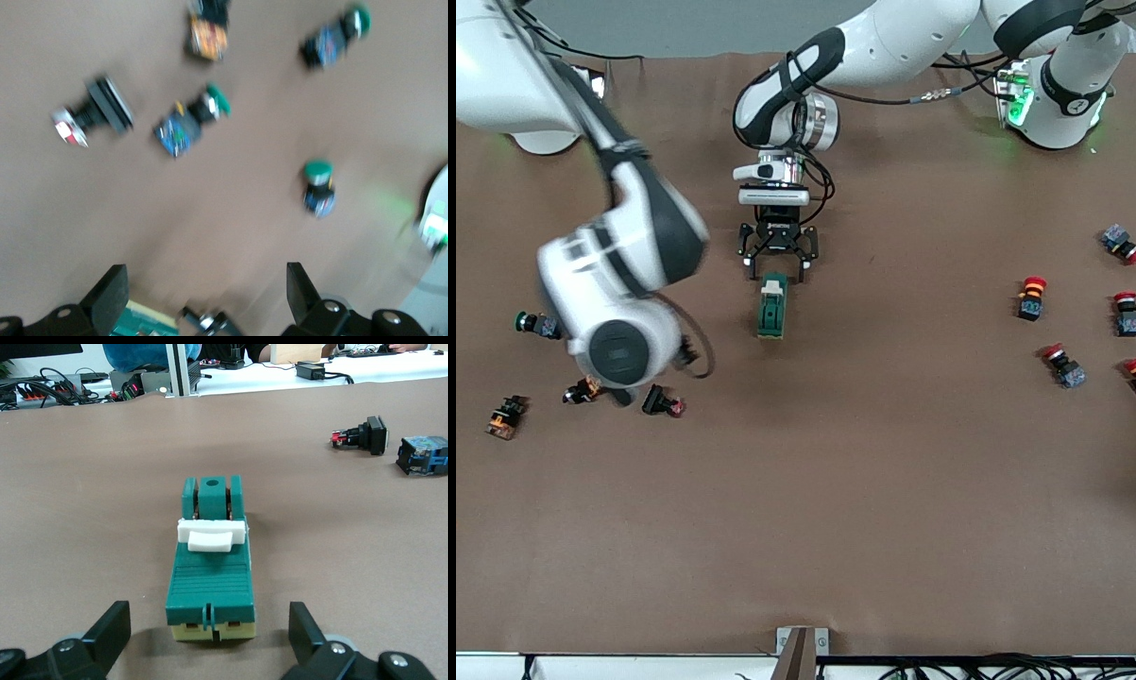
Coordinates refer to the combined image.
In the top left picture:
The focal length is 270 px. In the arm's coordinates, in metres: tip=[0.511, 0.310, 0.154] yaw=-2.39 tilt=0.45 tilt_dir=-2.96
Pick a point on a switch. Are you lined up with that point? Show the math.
Switch: pixel (140, 322)
Where the gripper would land: (160, 177)
Error right in the picture ≈ -0.045 m
Error up in the picture ≈ -0.166 m
Picture right, in the arm's axes = (cos(yaw), sin(yaw)) = (cos(-2.39), sin(-2.39)) = (-0.731, -0.683)
Picture up, in the arm's axes = (-sin(yaw), cos(yaw)) = (0.683, -0.731)
Move = error right * picture right + error up * picture up = -0.045 * (-0.731, -0.683) + (-0.166) * (0.683, -0.731) = (-0.080, 0.152) m
New position = tip + move = (0.511, 0.310) + (-0.080, 0.152) = (0.431, 0.462) m
Distance to move = sqrt((-0.080)^2 + 0.152^2) = 0.172 m
Lined up (within 0.02 m)? 0.172 >= 0.02, so no
